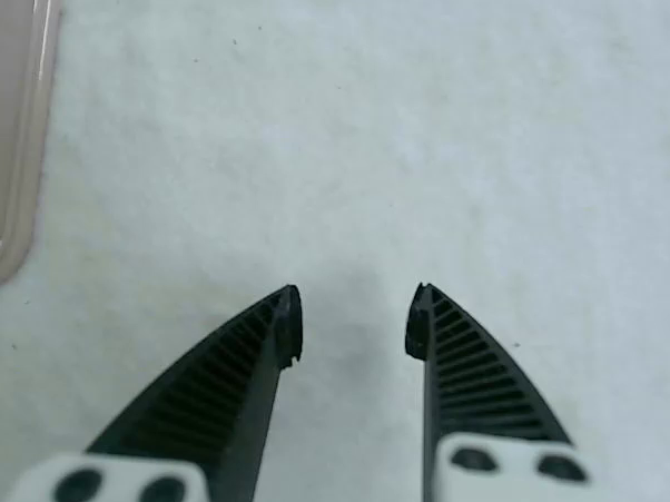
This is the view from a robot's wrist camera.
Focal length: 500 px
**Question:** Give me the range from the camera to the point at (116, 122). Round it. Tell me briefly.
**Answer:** Maybe 21 cm.

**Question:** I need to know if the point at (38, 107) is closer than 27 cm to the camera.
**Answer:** Yes.

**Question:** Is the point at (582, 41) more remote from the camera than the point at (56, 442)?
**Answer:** Yes.

